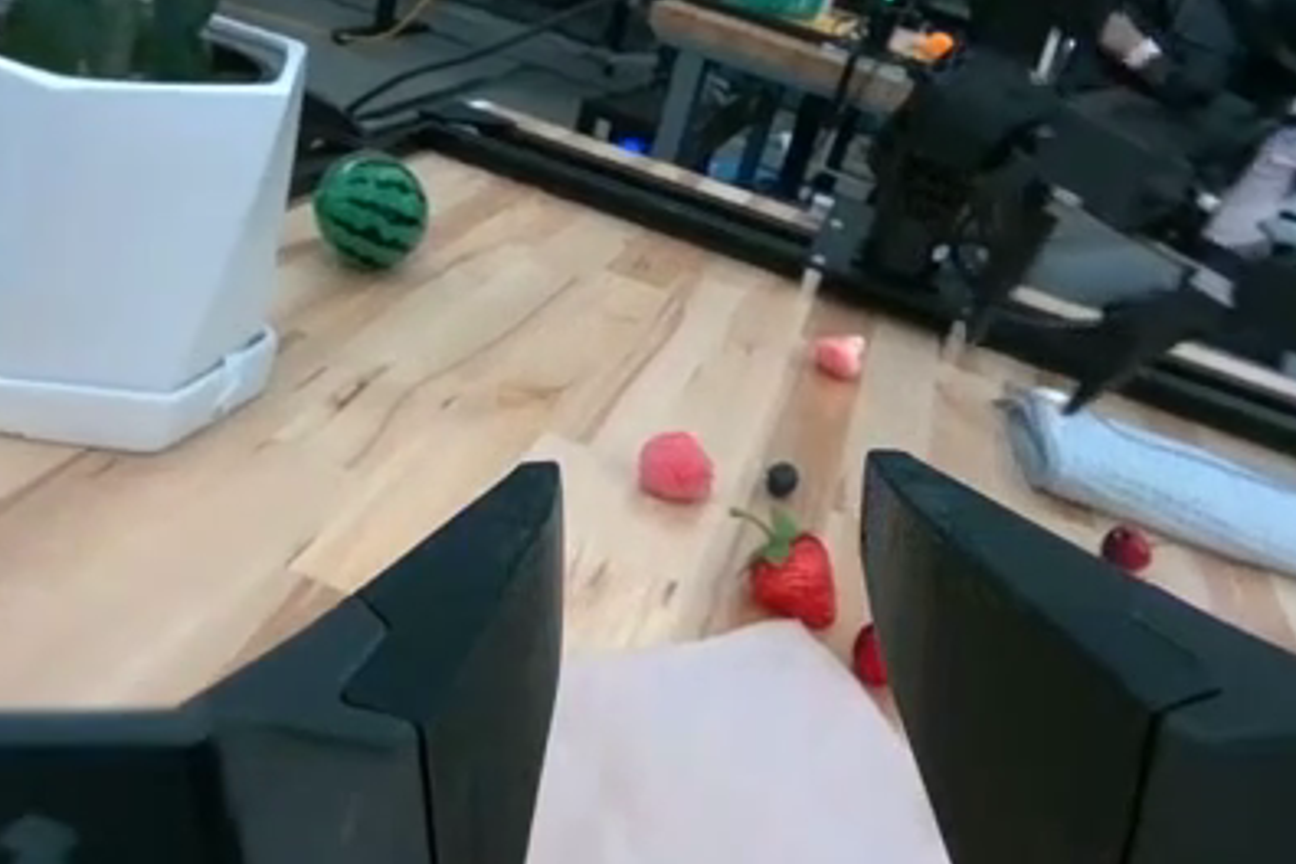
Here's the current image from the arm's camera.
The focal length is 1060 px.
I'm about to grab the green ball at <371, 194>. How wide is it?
Approximately 2.3 in
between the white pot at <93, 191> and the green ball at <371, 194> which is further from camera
The green ball
